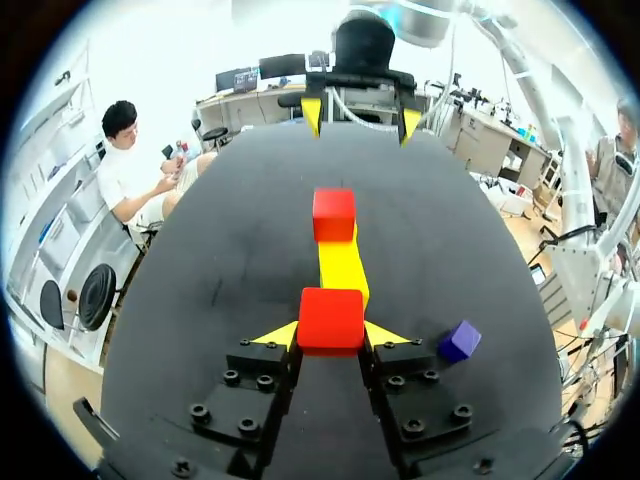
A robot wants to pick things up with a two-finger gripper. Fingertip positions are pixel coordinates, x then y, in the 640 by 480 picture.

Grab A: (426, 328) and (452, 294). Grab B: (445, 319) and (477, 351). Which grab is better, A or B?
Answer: B

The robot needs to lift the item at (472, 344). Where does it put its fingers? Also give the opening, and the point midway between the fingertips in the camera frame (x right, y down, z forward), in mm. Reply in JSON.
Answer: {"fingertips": [[439, 321], [471, 366]], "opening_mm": 69, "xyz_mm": [139, 109, 181]}

